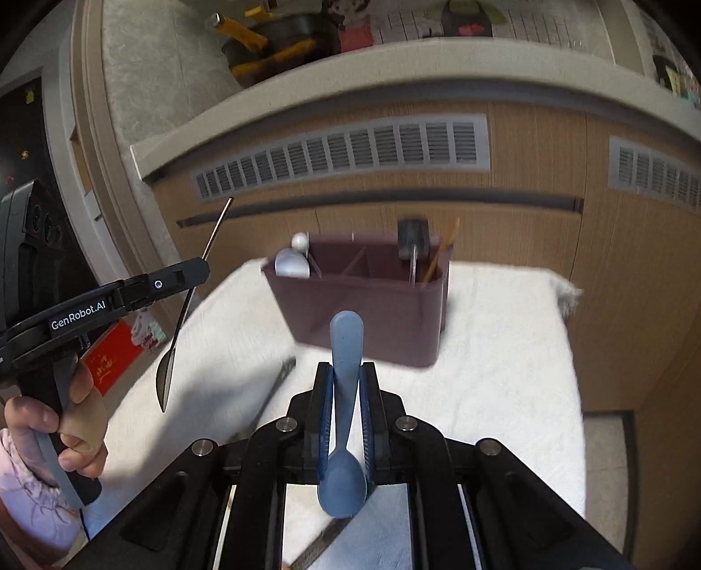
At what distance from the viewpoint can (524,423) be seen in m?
0.185

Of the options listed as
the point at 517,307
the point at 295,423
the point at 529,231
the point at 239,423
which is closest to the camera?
the point at 295,423

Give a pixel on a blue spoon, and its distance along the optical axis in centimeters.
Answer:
(346, 349), 10.6 centimeters

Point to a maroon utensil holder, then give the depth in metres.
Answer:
[370, 308], 0.243 metres

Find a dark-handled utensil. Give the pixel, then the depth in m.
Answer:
[413,241], 0.263 m

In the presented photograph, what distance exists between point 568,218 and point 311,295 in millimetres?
377

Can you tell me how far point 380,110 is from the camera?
331mm

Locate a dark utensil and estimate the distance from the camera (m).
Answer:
(276, 384), 0.283 m

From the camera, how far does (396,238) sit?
0.285 meters

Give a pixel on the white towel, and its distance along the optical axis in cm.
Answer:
[482,376], 24.1 cm

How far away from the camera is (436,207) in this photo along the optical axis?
390mm

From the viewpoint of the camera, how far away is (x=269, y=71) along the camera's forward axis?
48.8 cm

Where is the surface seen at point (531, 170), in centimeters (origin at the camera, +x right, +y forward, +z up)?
(24.9, 29.6, 16.0)

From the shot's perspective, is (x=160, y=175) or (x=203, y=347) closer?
(x=203, y=347)

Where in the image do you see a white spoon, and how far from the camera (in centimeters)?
(291, 263), 30.7 centimeters

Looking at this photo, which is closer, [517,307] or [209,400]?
[209,400]

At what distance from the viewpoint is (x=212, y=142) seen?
45.2 cm

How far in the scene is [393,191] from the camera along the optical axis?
0.401 m

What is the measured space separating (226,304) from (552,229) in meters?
0.537

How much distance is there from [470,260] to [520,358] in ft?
0.673

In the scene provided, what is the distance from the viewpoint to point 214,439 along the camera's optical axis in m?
0.229

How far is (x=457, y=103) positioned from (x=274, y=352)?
0.403 meters

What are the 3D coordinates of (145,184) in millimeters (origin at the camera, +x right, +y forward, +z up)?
(-562, 569, 286)
